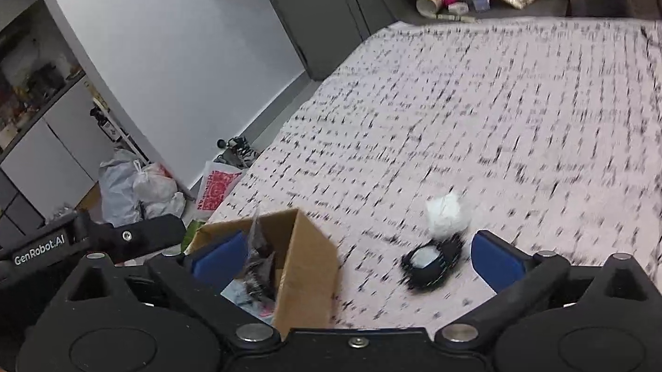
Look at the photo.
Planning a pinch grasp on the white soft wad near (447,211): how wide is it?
0.043 meters

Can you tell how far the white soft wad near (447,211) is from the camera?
0.330 meters

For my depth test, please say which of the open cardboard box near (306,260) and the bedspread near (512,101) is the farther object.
the bedspread

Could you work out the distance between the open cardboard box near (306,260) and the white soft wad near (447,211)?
0.142 meters

